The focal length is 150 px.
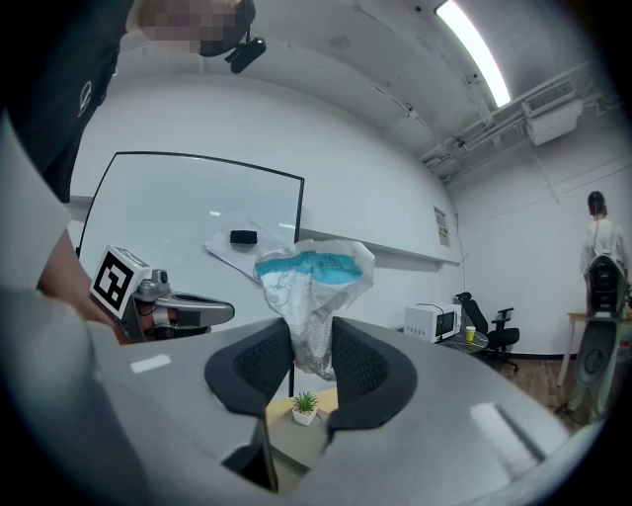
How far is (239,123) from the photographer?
866 millimetres

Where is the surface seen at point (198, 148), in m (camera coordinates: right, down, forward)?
(-0.773, -0.671, 0.722)

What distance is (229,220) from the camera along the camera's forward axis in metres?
0.601

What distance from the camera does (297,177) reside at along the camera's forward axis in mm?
774

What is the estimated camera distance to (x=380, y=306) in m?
1.229

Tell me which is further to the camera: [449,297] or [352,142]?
[449,297]

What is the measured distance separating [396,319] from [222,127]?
7.247 ft

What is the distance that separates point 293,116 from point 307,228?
1114mm

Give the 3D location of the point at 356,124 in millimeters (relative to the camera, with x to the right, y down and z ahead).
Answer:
(493, -1512, 1443)

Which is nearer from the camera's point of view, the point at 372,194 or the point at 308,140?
the point at 308,140

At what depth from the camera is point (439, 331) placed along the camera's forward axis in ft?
2.753

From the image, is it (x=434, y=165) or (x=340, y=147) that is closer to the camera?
(x=340, y=147)

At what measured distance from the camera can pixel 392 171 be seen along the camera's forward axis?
1.476m

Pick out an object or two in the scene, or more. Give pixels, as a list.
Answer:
- packet [314, 281]
- plant [306, 405]

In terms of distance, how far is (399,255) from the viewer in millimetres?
1443

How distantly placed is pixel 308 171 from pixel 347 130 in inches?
33.64

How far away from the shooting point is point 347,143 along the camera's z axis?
126.4 centimetres

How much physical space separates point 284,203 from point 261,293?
0.441 meters
